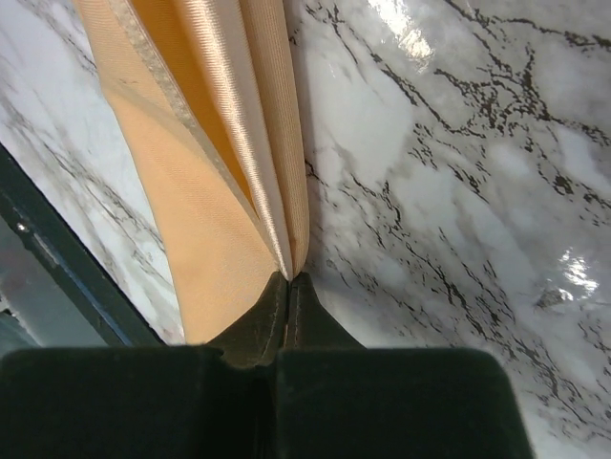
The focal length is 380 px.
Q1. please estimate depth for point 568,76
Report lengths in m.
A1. 0.074m, roughly.

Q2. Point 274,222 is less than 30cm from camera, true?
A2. yep

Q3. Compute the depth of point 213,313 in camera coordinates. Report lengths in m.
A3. About 0.187m from the camera.

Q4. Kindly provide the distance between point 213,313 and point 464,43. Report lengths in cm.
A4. I get 15.7cm.

